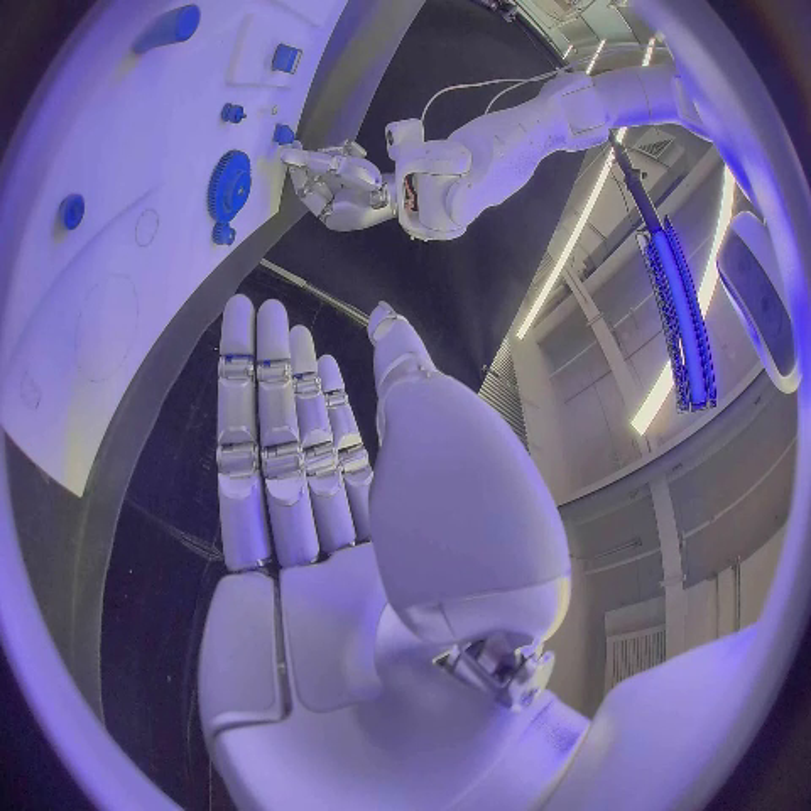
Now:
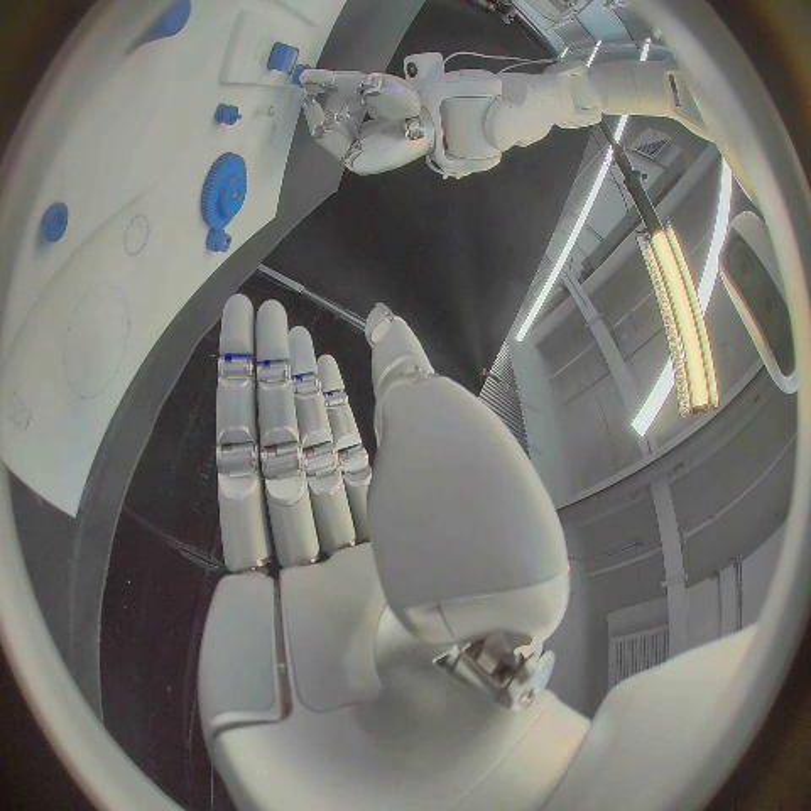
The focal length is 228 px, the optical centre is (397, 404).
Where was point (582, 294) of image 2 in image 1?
[583, 293]
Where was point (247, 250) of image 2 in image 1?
[251, 244]
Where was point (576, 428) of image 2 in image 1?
[577, 426]
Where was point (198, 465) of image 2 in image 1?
[200, 456]
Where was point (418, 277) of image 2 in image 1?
[419, 273]
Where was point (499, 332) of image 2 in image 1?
[499, 329]
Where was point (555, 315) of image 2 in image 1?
[556, 313]
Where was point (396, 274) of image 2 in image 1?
[397, 269]
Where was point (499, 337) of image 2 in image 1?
[499, 334]
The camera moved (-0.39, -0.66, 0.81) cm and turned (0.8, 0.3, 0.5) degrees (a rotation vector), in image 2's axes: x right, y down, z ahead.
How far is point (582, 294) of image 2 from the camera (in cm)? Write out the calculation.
In image 1: (583, 293)
Lens distortion: too large to triangulate
Depth ≈ 191.6 cm
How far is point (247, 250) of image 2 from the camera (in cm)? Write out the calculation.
In image 1: (251, 244)
Lens distortion: too large to triangulate
Depth ≈ 25.1 cm
